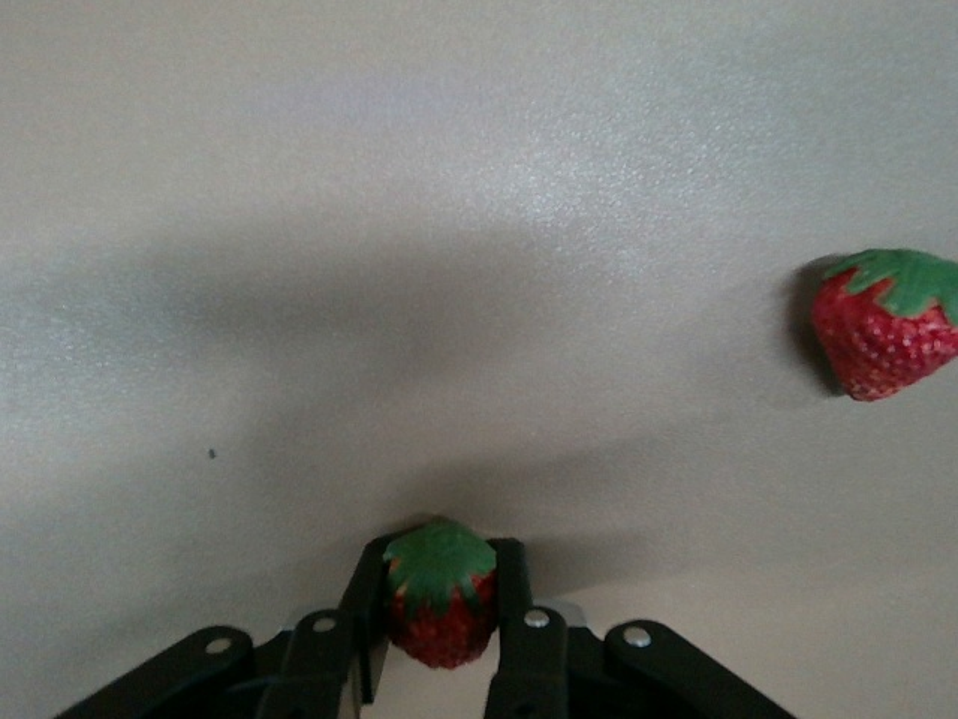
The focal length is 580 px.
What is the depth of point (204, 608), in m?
0.155
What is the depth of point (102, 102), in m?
0.130
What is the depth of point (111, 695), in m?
0.096
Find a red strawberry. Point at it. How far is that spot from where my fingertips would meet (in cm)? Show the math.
Where the fingertips would meet: pixel (444, 572), depth ≈ 16.4 cm
Red strawberry: pixel (440, 620), depth ≈ 12.8 cm
Ahead = object depth - fingertip depth = 12.8 - 16.4 = -3.6 cm
Right of the fingertips ≈ 0.1 cm
Down from the fingertips ≈ -0.2 cm
Distance = √(ahead² + right² + down²) = √((-3.6)² + 0.1² + (-0.2)²) = 3.6 cm
